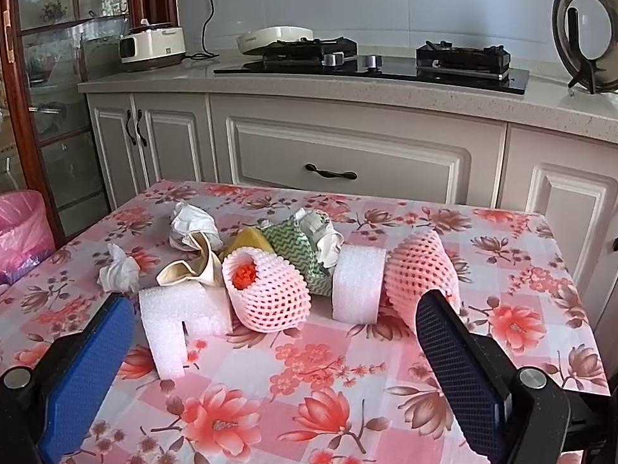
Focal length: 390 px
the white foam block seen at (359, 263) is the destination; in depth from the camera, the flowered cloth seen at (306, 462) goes farther
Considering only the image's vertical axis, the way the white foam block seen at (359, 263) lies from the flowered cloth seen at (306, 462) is up.
